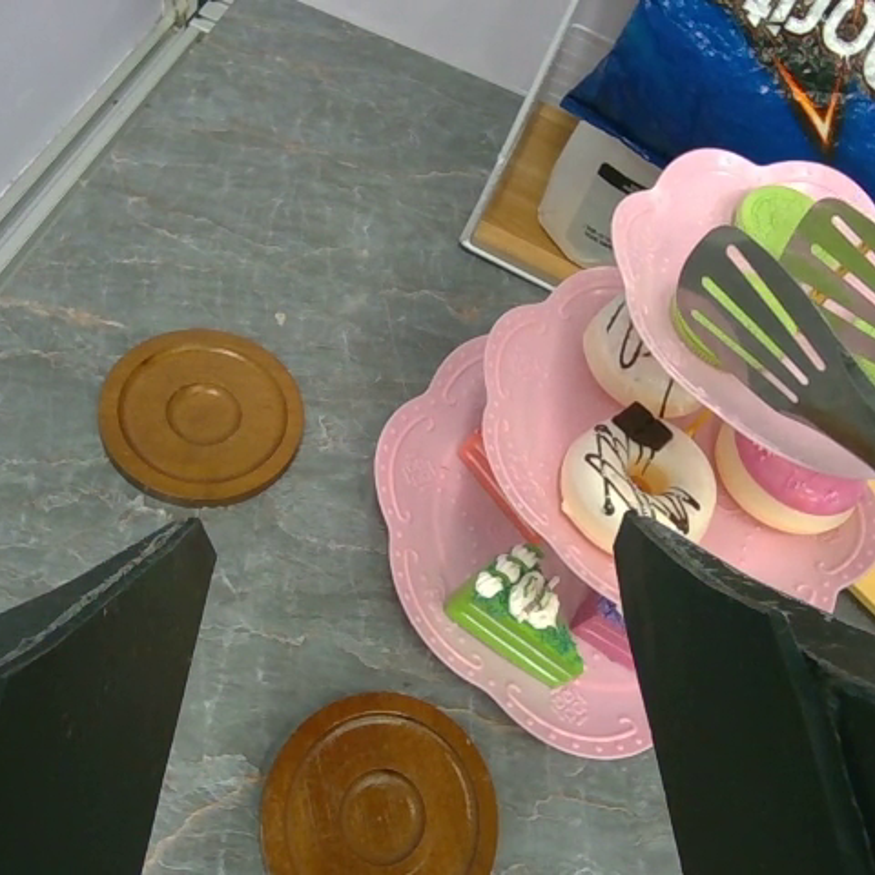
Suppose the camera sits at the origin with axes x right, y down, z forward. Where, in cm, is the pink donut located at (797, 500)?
(16.7, 2.7, 34.9)

